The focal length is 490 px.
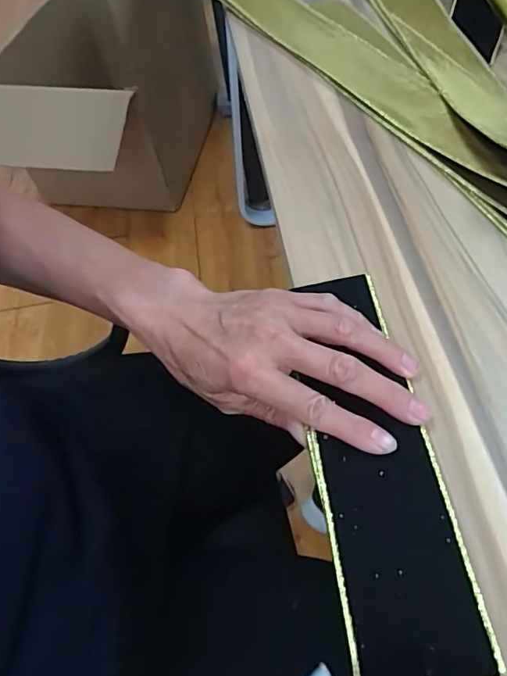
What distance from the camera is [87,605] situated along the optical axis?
34.0 cm

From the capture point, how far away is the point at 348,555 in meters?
0.229

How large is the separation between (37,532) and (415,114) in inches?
15.99

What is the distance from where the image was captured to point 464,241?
326mm

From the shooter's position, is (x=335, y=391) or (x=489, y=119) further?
(x=489, y=119)

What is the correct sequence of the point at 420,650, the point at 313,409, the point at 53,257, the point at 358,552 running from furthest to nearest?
the point at 53,257, the point at 313,409, the point at 358,552, the point at 420,650

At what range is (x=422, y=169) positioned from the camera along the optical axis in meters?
0.366

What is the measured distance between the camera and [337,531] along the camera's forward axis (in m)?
0.235

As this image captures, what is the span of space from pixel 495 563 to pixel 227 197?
4.730 feet

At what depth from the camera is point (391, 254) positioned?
329mm

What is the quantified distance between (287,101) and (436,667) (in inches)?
17.16

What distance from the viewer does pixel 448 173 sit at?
35.7cm

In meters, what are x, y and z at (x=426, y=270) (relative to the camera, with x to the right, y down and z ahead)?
(0.118, -0.046, 0.321)

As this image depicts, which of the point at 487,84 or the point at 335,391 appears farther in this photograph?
the point at 487,84

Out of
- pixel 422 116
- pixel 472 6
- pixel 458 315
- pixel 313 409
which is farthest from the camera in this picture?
pixel 472 6

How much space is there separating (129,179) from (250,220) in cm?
38.2

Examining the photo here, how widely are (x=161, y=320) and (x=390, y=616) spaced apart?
199 mm

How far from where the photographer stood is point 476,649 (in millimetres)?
204

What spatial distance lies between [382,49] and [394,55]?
0.048 feet

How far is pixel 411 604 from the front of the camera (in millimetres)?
214

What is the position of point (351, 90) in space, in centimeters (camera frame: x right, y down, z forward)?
(9.1, -22.9, 43.0)

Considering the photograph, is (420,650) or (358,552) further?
(358,552)

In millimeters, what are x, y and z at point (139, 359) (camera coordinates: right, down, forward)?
(-139, 24, 624)
